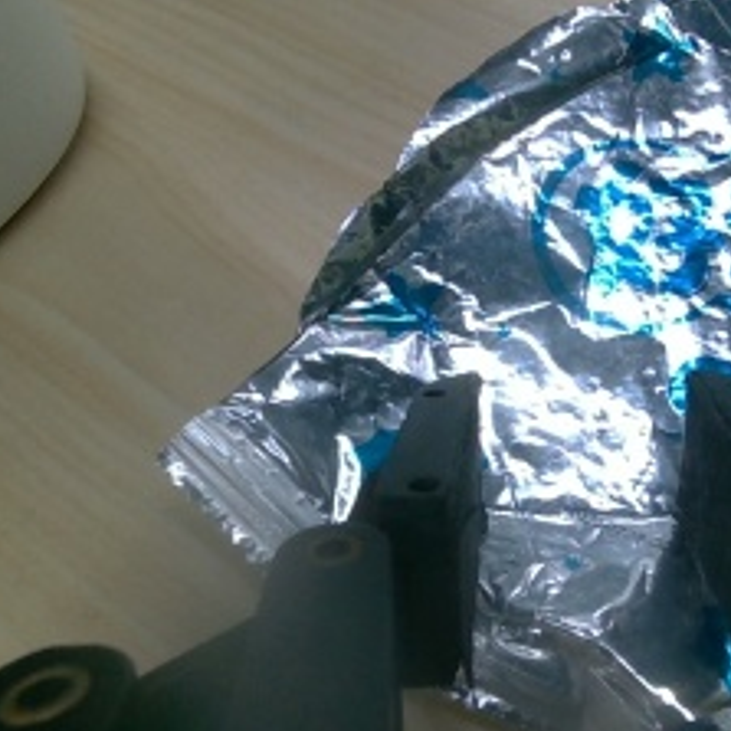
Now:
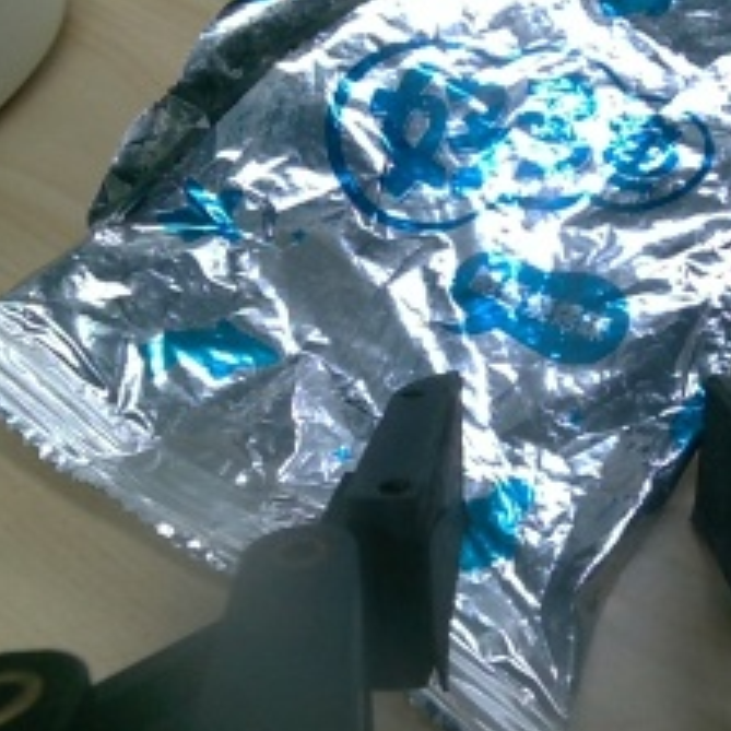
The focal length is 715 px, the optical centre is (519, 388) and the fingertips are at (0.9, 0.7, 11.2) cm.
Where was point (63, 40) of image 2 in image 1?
[80, 143]
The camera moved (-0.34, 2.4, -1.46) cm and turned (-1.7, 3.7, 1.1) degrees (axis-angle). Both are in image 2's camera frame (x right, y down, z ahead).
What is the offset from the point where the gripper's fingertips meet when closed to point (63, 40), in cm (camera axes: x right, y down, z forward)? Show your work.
Same point in image 1: (80, 143)
Lens distortion: small
Corrected for the turn = (80, 143) rotated by (1.7, -3.7, -1.1) degrees = (3, 117)
Parallax in y = 117 - 40 = 77 px
Pixels from centre = 117 - 388 = -271 px
Depth = (focal length * move down - pixels from centre * move ahead) / parallax = (715 * 2.4 - (-271) * (-1.46)) / 77 = (1716 - 395.66) / 77 = 1320.34 / 77 = 17.1 cm
Right of the camera = (x - centre x) * depth / focal length = (63 - 519) * 17.1 / 715 = -10.9 cm
Down from the camera = (y - centre y) * depth / focal length = (40 - 388) * 17.1 / 715 = -8.3 cm
From the fingertips = (right, down, depth) - fingertips = (-10.9, -8.3, 17.1) - (0.9, 0.7, 11.2) = (-11.8, -9.0, 5.9) cm
Would the fingertips close on that exact spot? no
